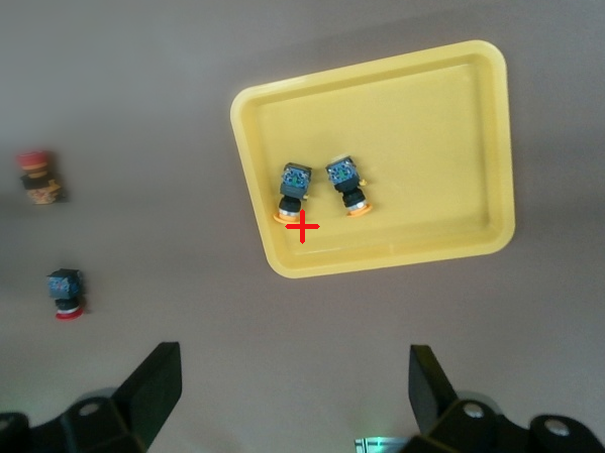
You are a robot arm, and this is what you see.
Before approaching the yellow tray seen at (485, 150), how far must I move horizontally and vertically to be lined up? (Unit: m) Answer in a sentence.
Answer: Slide 0.216 m right and 0.099 m up.
